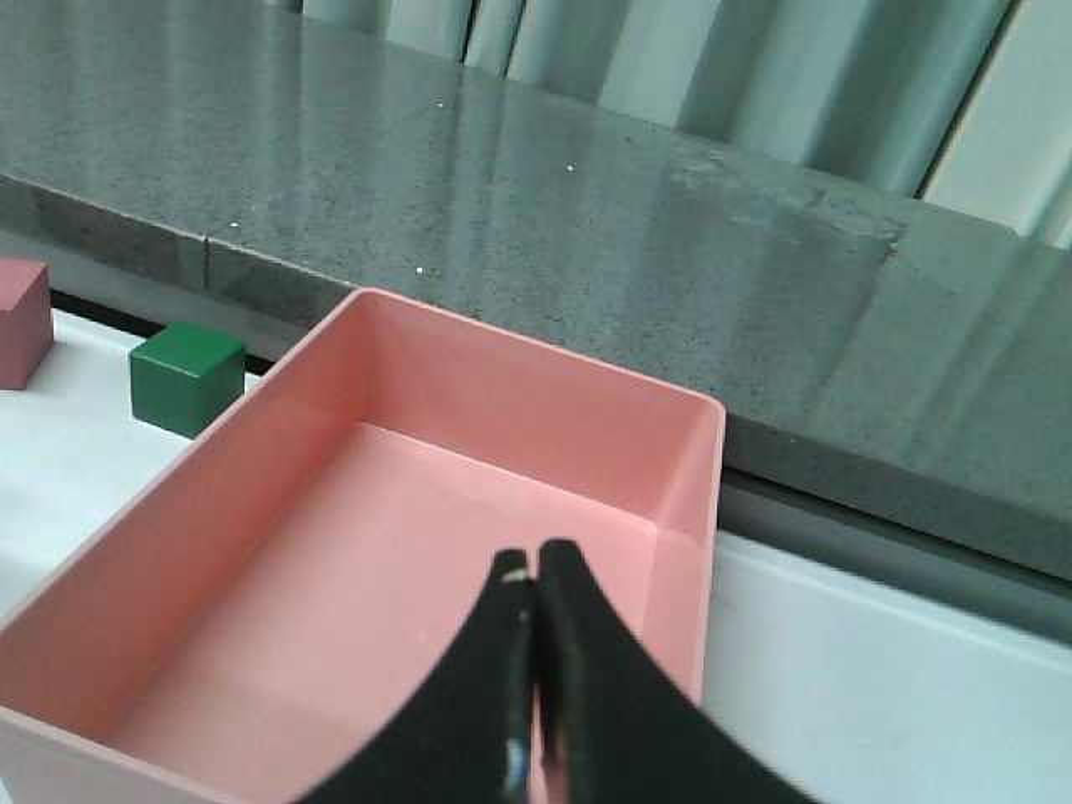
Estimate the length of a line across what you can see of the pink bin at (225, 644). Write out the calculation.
Real size ≈ 26.6 cm
Opposite edges: (80, 548), (710, 542)
Size in the image = sqrt((710 - 80)^2 + (548 - 542)^2) = 630 px
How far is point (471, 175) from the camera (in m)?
0.749
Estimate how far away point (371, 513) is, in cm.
48.4
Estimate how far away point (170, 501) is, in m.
0.352
